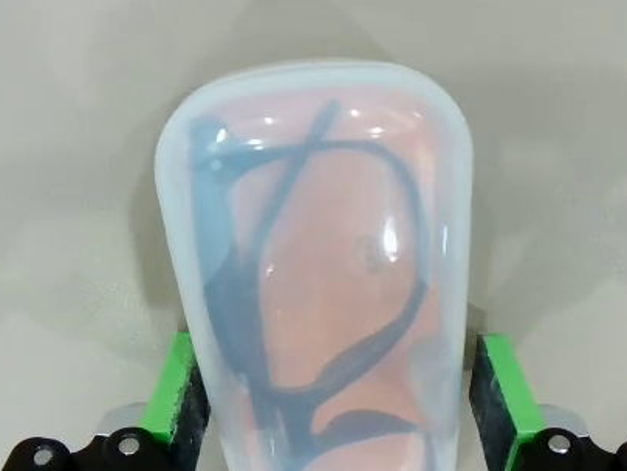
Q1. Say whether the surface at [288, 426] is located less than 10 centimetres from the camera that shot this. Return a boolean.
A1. false

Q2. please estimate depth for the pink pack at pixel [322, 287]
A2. 11.9 centimetres

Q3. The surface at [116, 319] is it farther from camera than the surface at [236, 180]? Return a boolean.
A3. true

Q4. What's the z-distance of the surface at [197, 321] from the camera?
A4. 12.1 centimetres

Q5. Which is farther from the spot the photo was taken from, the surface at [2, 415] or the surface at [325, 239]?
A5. the surface at [2, 415]

